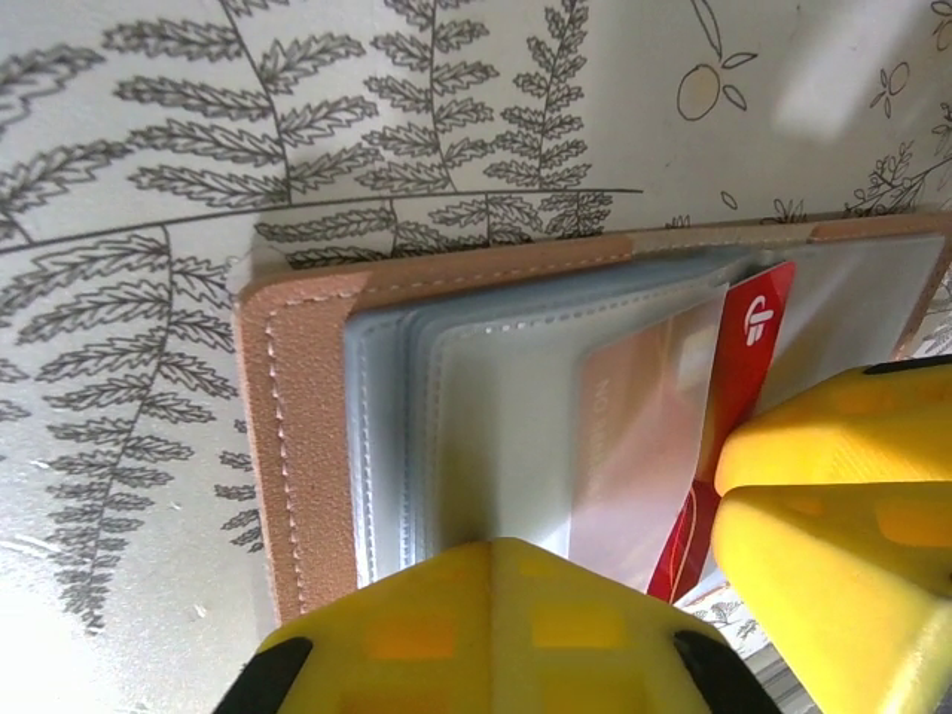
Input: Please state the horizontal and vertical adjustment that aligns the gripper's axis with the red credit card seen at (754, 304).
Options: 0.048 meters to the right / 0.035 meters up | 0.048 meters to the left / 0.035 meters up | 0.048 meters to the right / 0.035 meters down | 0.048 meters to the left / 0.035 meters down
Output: 0.048 meters to the right / 0.035 meters up
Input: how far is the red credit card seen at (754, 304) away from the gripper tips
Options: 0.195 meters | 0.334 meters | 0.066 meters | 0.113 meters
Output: 0.066 meters
